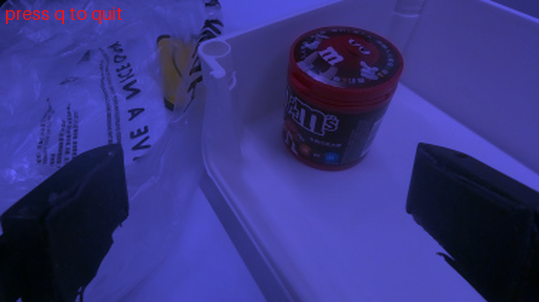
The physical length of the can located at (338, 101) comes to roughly 0.093 m.
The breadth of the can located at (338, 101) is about 0.058 m.
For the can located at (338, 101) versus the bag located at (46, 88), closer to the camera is the can.
